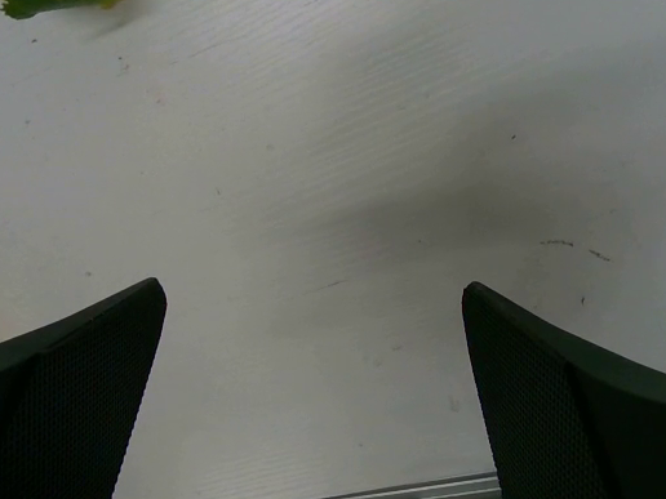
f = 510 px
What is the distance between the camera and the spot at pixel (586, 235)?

about 242 millimeters

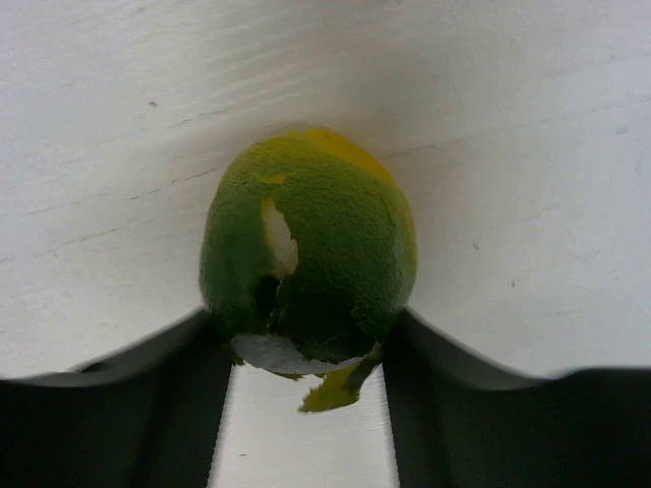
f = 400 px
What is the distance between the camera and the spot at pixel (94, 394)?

about 47 millimeters

